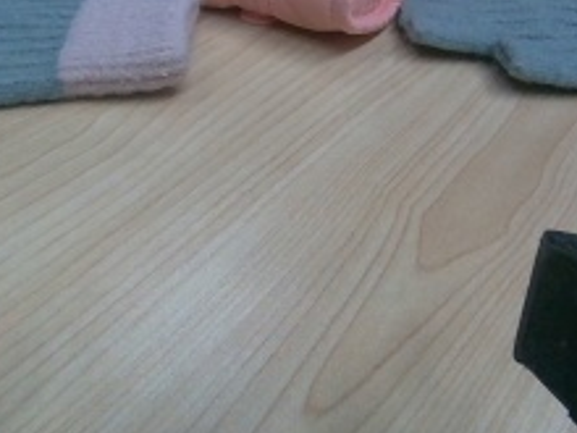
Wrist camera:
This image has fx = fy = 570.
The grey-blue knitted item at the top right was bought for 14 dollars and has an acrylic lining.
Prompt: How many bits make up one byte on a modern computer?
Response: Eight bits

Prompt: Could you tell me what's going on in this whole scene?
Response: A light wooden surface with visible grain fills most of the view. Along the top edge are soft, knitted-looking items in grey-blue and pale pink, with a brighter pink item between them. A black part, probably of the gripper, pokes in at the right edge.

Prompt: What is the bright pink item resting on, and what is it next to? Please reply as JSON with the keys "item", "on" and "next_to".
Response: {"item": "bright pink item", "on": "wooden surface", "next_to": "grey-blue knitted items"}

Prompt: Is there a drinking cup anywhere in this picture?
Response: No, there isn't one.

Prompt: What's the distance from my viewpoint to the point at 129,43? A rough figure will do.
Response: 227 millimetres.

Prompt: distance from camera to the surface at 368,347? A rough figure will do.
Response: 151 millimetres.

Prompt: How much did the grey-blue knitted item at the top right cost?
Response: 14 dollars

Prompt: Please report the distance between the lens and the surface at 575,192. A rough figure will do.
Response: 208 millimetres.

